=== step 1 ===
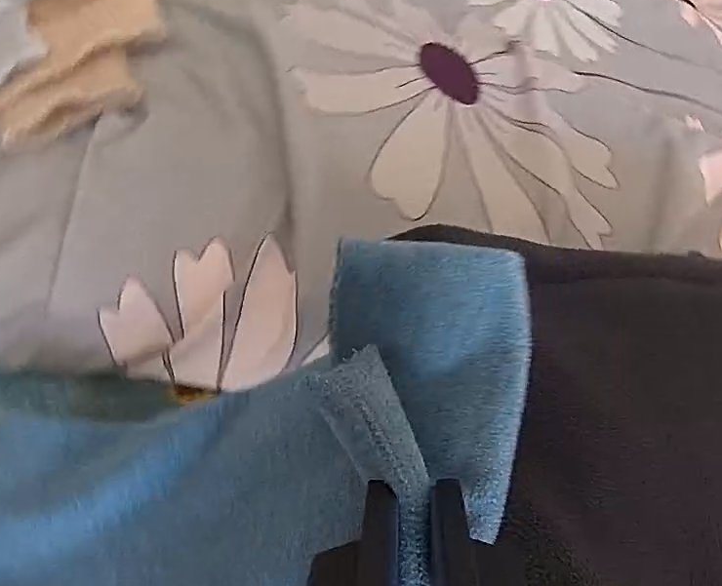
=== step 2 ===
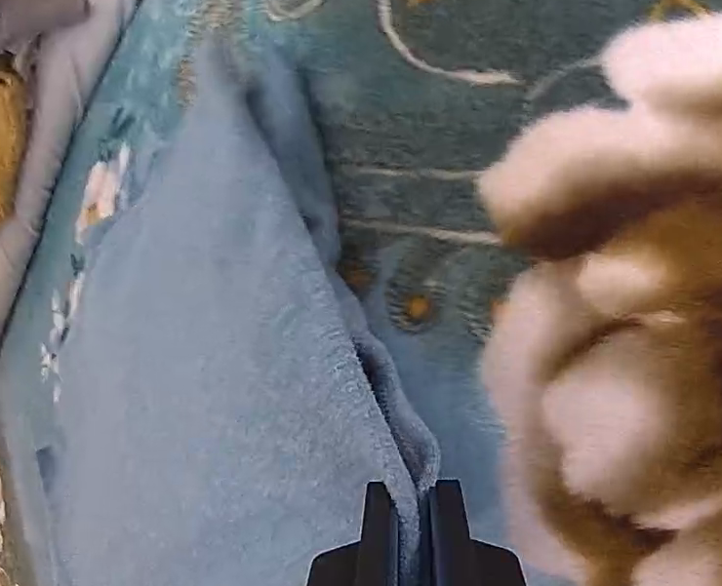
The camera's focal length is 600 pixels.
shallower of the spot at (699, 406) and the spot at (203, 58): spot at (699, 406)
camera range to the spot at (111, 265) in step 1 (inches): 10.2
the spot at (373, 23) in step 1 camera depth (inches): 13.8
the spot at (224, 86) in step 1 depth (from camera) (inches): 11.9
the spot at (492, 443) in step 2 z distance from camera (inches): 5.8
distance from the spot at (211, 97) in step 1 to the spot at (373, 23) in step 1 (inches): 4.7
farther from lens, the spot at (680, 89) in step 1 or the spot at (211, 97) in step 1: spot at (680, 89) in step 1
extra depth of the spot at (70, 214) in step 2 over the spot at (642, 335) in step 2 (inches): 10.9
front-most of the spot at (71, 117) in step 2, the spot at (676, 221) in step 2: spot at (676, 221) in step 2
